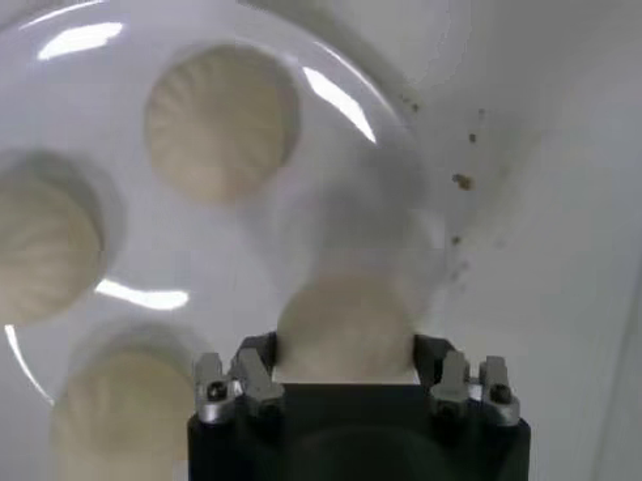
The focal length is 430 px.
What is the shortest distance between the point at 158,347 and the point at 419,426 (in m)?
0.181

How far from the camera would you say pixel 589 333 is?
313 millimetres

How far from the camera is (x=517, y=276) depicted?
0.300 m

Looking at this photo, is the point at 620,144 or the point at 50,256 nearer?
the point at 50,256

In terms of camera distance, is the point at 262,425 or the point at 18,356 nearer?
the point at 262,425

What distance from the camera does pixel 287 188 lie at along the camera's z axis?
268 mm

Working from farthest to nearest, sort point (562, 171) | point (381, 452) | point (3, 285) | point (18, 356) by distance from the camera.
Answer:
point (562, 171) → point (18, 356) → point (3, 285) → point (381, 452)

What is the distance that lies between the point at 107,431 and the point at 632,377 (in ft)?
1.153

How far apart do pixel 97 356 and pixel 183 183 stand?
12.2 centimetres

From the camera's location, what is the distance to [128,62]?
0.795 feet

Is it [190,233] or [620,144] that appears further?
[620,144]

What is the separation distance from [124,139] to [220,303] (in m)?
0.112

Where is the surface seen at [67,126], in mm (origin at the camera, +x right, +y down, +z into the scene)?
(-143, -64, 245)

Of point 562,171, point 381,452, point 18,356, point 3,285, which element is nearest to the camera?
point 381,452

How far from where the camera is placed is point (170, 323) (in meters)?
0.267

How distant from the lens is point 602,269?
31.1 cm

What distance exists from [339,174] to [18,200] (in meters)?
0.177

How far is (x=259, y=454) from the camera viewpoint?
0.424ft

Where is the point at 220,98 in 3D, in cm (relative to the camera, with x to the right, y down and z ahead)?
(-5.2, -7.3, 22.3)

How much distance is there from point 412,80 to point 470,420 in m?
0.210

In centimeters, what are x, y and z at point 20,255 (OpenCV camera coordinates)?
(-14.9, 0.7, 21.4)

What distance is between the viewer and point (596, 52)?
296 mm

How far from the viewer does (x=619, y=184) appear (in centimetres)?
30.6
